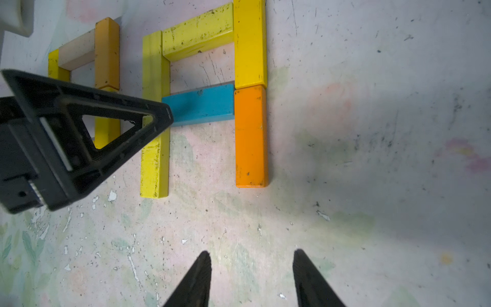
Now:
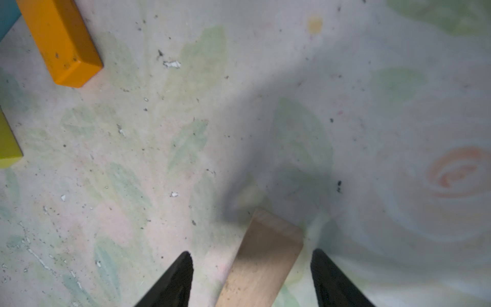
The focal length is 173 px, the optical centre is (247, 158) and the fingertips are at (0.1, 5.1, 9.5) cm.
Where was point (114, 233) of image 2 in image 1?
[214, 291]
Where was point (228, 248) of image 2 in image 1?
out of view
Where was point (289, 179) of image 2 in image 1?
out of view
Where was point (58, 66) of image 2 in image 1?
[245, 179]
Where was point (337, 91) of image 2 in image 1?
out of view
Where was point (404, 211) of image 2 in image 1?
out of view
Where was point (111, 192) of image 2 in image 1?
[228, 262]
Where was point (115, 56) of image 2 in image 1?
[281, 184]
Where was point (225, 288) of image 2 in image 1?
out of view
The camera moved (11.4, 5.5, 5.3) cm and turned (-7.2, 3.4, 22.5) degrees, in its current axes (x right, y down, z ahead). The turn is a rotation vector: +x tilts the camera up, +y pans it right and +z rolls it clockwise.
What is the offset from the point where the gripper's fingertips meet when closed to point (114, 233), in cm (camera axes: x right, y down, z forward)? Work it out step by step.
Match in image 1: (214, 291)
Lens distortion: small
Without the rotation = (214, 291) rotated by (7.2, -3.4, -22.5) degrees = (252, 264)
Disparity in x = 252 - 114 = 138 px
Pixels from centre = 252 - 247 = 5 px
Depth = (focal length * move right - pixels from centre * move ahead) / disparity = (173 * 11.4 - 5 * 5.3) / 138 = (1972.2 - 26.5) / 138 = 1945.7 / 138 = 14.1 cm
Right of the camera ≈ -10.9 cm
Down from the camera ≈ 5.7 cm
From the fingertips = (right, down, depth) - fingertips = (-10.9, 5.7, 14.1) - (0.1, 5.1, 9.5) = (-11.0, 0.6, 4.6) cm
Would closing now pinch that exact spot? no
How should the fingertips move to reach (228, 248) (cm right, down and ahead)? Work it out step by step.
Match in image 1: out of view, so can't triangulate
Estimated depth ≈ 11.9 cm
Right of the camera ≈ -1.3 cm
Down from the camera ≈ 5.8 cm
From the fingertips = (right, down, depth) - fingertips = (-1.3, 5.8, 11.9) - (0.1, 5.1, 9.5) = (-1.4, 0.7, 2.4) cm
Would closing now pinch that exact spot? no
